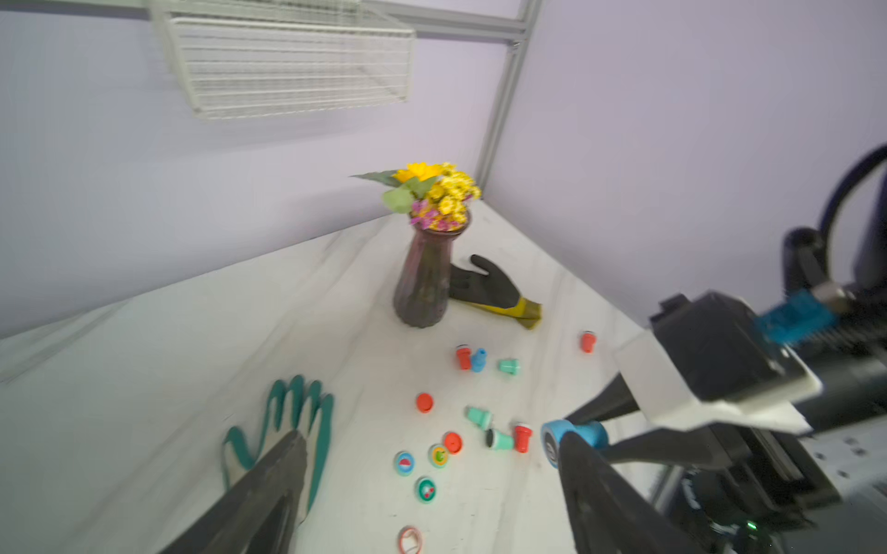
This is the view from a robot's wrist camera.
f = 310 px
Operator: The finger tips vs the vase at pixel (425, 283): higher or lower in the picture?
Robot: Lower
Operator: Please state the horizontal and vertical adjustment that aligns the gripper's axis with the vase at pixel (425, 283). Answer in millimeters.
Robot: Left 17mm; down 156mm
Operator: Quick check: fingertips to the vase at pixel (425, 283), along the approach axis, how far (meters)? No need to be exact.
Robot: 0.39m
